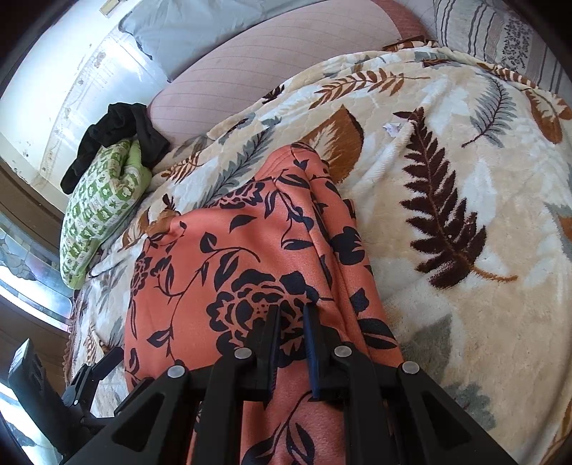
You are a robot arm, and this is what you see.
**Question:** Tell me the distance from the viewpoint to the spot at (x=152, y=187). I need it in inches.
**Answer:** approx. 18 in

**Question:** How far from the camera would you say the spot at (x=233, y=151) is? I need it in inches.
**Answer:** approx. 12 in

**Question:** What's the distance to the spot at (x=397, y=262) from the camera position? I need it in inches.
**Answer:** approx. 5 in

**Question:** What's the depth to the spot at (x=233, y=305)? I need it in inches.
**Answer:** approx. 5 in

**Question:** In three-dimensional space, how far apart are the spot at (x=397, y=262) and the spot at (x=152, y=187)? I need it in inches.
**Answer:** approx. 22 in

